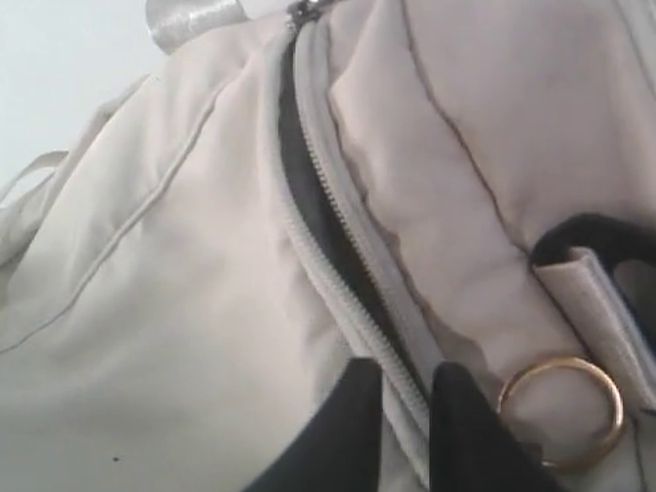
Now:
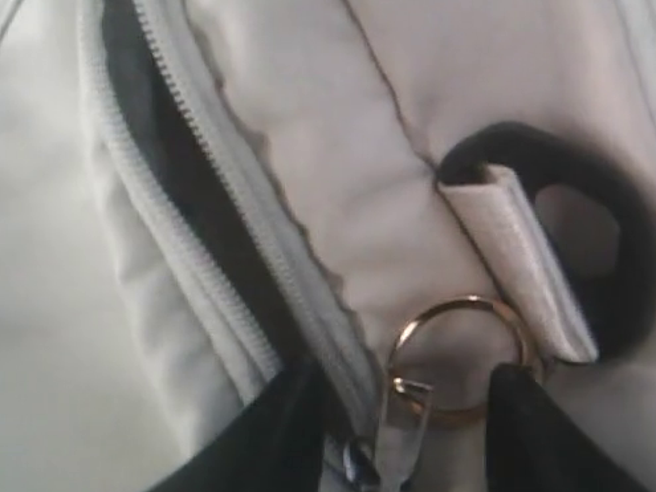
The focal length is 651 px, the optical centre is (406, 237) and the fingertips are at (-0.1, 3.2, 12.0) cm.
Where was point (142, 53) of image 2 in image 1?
[311, 177]
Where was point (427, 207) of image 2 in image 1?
[524, 285]
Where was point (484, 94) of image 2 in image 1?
[565, 193]
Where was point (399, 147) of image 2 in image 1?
[500, 239]
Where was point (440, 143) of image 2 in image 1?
[532, 233]
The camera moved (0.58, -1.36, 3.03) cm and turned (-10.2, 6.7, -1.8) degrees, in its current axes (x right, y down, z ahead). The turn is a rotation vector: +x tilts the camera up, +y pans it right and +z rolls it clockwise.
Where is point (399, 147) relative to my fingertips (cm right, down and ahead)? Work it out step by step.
Match in image 1: (500, 239)
Lens distortion: small
With the camera's turn undone = (500, 239) rotated by (10.2, -6.7, 1.8) degrees = (426, 124)
Disparity in x = 426 − 399 = 27 px
Pixels from centre = 426 − 406 = 20 px
Depth = (focal length × move right − pixels from centre × move ahead) ÷ disparity = (651 × 0.58 − 20 × 3.03) ÷ 27 = (377.58 − 60.6) ÷ 27 = 316.98 ÷ 27 = 11.7 cm
Right of the camera = (x − centre x) × depth ÷ focal length = (399 − 406) × 11.7 ÷ 651 = -0.1 cm
Down from the camera = (y − centre y) × depth ÷ focal length = (147 − 237) × 11.7 ÷ 651 = -1.6 cm
From the fingertips = (right, down, depth) − fingertips = (-0.1, -1.6, 11.7) − (-0.1, 3.2, 12.0) = (0.0, -4.8, -0.3) cm
Between the fingers? no
